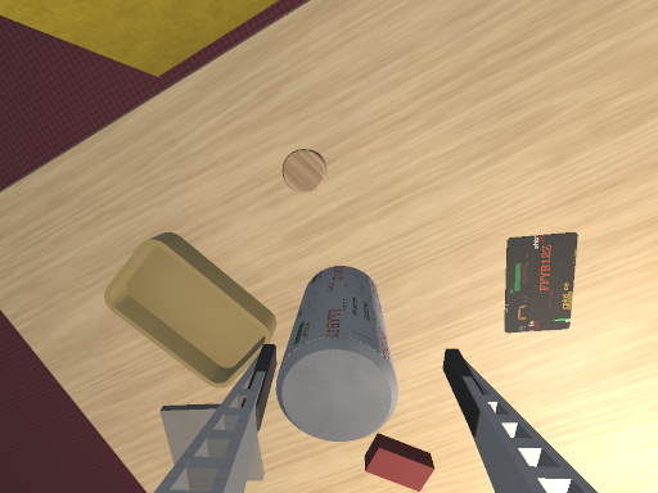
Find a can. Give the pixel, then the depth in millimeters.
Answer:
(338,360), 171 millimeters

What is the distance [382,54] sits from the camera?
241 mm

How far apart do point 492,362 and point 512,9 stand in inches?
10.90

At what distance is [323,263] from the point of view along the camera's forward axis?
0.940 ft

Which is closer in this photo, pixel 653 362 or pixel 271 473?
pixel 653 362

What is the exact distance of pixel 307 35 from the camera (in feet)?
0.789

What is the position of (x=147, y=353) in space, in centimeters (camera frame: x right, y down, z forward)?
(-17.4, 10.3, 32.2)

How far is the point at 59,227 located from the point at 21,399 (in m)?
1.393

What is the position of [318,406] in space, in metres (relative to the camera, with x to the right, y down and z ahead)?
(-0.006, 0.085, 0.179)

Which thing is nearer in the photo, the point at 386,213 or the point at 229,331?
the point at 386,213

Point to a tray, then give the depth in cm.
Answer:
(190, 308), 30.2 cm

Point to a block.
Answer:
[399,462]

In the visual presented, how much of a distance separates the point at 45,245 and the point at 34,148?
3.061ft

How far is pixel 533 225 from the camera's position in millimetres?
267

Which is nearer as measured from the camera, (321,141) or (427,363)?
(321,141)

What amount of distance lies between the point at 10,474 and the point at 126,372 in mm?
1632

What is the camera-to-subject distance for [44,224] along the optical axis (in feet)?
0.958

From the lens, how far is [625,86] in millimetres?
237

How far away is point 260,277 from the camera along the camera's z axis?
0.294m

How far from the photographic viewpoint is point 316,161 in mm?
240

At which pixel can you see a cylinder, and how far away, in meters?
(303, 170), 0.242 meters

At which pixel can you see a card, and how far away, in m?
(540, 281), 0.279 m
